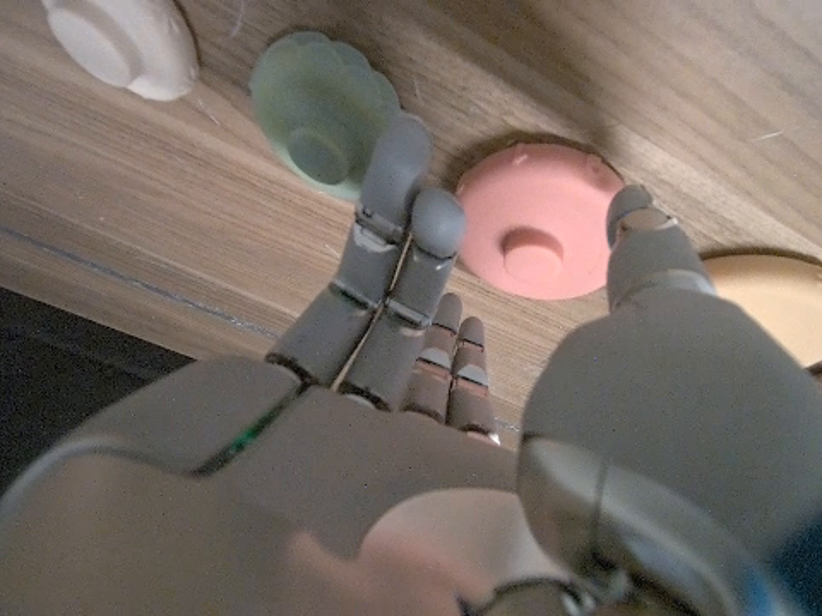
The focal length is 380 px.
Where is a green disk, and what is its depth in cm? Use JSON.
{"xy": [324, 106], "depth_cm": 14.0}
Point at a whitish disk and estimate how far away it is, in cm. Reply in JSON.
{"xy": [117, 38], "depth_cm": 13.3}
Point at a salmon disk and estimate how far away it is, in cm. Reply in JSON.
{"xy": [538, 213], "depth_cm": 15.7}
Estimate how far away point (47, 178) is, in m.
0.271
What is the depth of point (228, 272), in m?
0.320
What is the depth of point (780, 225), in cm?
15.4
